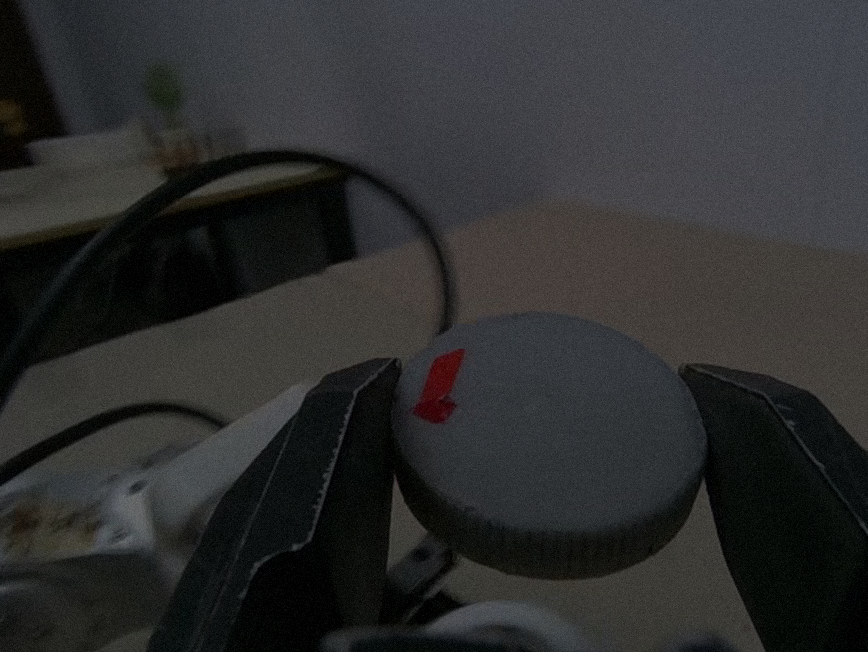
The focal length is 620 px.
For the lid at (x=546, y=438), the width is 4.5 cm.
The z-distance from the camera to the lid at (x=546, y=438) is 8.8 cm.
